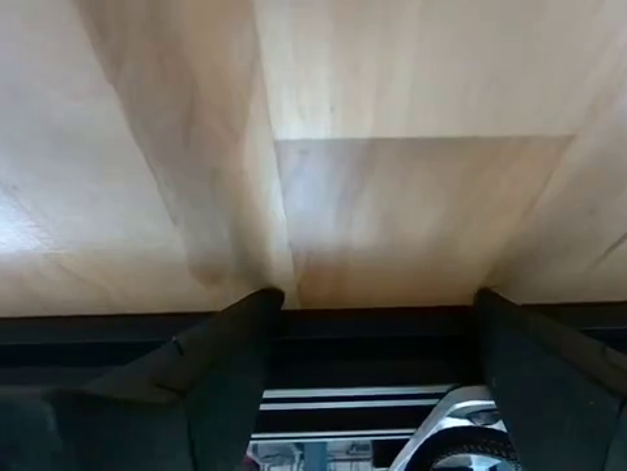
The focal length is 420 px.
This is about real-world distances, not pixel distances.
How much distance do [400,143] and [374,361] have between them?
5.9cm

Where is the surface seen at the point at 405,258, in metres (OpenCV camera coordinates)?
(0.020, 0.005, 0.089)

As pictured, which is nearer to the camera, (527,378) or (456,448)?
(527,378)

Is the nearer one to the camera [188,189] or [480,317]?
[188,189]

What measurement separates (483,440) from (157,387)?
81mm

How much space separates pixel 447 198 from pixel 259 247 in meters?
0.038

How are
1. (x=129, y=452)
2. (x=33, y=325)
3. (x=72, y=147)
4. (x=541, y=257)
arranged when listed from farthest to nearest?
(x=33, y=325)
(x=541, y=257)
(x=72, y=147)
(x=129, y=452)

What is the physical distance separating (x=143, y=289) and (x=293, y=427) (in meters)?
0.052

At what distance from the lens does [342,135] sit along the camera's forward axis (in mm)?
61

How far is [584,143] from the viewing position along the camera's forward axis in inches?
2.40

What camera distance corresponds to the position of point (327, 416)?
11.0 cm

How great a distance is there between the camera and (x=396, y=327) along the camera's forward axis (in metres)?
0.103

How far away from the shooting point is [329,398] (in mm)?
103

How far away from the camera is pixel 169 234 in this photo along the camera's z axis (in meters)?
0.082

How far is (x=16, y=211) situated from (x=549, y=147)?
0.089 metres

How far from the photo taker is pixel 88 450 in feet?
0.126

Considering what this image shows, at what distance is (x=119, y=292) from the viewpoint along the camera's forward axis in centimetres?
10.1

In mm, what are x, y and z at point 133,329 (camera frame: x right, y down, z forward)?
(-44, 23, 107)

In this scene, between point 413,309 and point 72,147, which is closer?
point 72,147

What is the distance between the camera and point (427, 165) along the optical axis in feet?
0.215

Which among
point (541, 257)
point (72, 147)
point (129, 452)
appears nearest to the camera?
point (129, 452)

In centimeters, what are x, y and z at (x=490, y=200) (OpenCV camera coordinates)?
(3.1, -0.6, 7.3)

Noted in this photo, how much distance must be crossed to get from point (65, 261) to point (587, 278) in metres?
0.116
